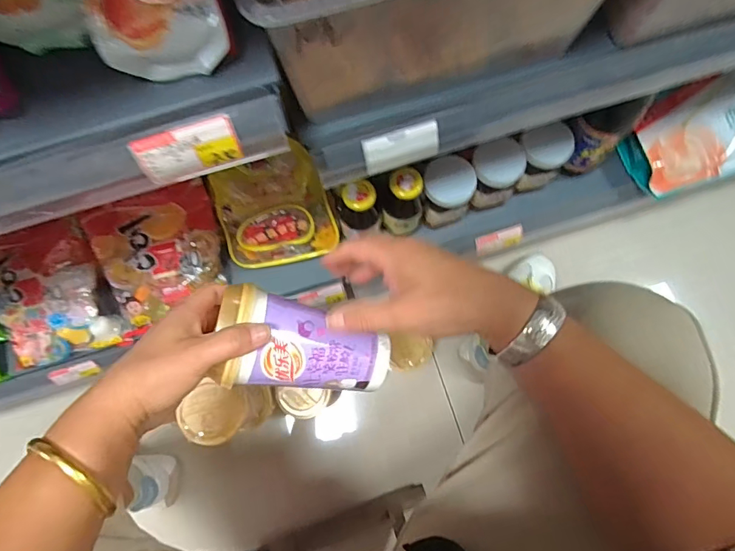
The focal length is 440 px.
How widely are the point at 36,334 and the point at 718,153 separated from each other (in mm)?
1037

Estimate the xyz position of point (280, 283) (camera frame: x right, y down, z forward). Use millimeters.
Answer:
(-135, 12, 693)

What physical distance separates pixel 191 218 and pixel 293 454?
1.483 ft

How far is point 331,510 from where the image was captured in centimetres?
78.2

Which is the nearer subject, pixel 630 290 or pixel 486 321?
pixel 486 321

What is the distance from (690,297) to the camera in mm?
1229

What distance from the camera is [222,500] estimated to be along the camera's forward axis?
2.548 feet

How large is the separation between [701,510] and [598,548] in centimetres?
7.0

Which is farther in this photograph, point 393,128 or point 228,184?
point 228,184

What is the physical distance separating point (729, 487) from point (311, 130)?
0.402 m

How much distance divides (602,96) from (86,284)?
71.7cm

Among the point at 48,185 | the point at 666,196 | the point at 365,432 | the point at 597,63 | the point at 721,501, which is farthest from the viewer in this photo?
the point at 365,432

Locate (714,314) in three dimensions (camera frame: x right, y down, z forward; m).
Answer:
(0.914, 0.102, 1.169)

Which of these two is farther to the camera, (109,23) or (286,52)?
(286,52)

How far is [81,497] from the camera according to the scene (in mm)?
259

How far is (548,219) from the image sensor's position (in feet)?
2.558

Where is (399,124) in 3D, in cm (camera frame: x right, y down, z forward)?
(3.1, -14.3, 41.9)

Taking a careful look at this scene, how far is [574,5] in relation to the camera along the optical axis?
14.31 inches

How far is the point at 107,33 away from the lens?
0.932 ft

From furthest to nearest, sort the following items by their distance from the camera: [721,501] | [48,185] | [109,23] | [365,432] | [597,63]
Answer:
[365,432], [597,63], [48,185], [109,23], [721,501]

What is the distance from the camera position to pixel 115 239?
621mm

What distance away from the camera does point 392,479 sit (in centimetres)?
78.0

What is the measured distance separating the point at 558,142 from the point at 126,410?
600mm
